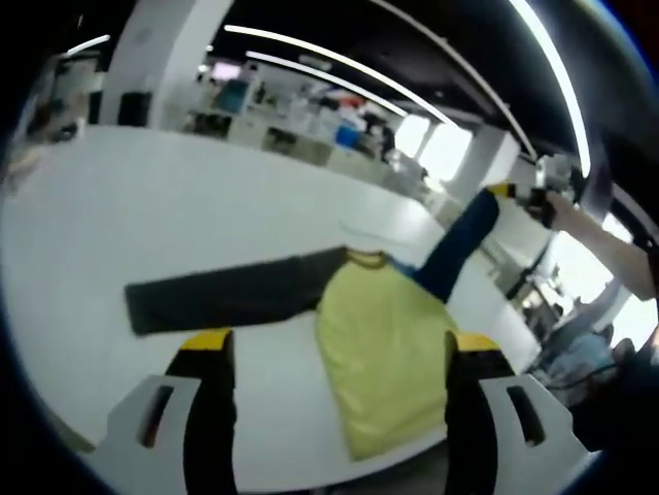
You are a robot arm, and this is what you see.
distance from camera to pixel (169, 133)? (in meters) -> Roughly 0.74 m.
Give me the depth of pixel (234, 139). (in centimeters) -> Roughly 194 cm.
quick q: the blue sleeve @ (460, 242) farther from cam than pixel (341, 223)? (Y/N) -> N.
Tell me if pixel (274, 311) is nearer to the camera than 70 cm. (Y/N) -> Y.
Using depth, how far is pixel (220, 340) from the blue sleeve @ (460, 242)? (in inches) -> Roughly 18 in.
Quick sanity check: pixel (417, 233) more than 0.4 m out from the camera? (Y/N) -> Y.
